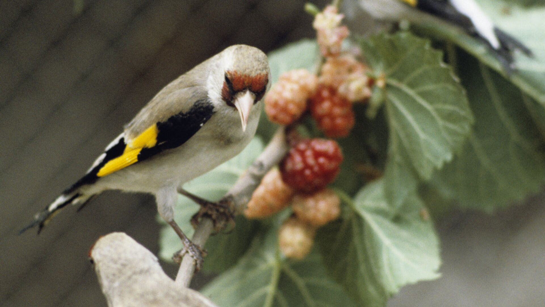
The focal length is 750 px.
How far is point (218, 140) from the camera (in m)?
0.302
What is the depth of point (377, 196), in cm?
34.5
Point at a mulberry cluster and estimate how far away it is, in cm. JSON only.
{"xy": [314, 152], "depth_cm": 31.5}
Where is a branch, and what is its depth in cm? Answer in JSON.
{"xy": [237, 197], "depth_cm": 30.5}
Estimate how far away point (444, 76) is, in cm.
30.3
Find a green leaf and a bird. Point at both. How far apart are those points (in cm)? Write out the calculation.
Green leaf: at (418, 109), depth ≈ 31.9 cm
Bird: at (178, 136), depth ≈ 29.9 cm
Difference in the image plane ≈ 10.0 cm
Depth difference = 31.9 - 29.9 = 2.0 cm
Distance = √(difference in the image plane² + depth difference²) = √(10.0² + 2.0²) = 10.2 cm
